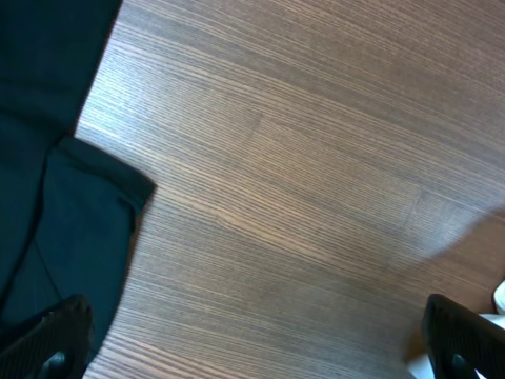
**In this picture, the black garment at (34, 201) is left of the gripper or right?
Options: left | right**
left

**What's the approach-axis offset to the black garment from the fingertips?
Options: 15.7 centimeters | 28.2 centimeters**
15.7 centimeters

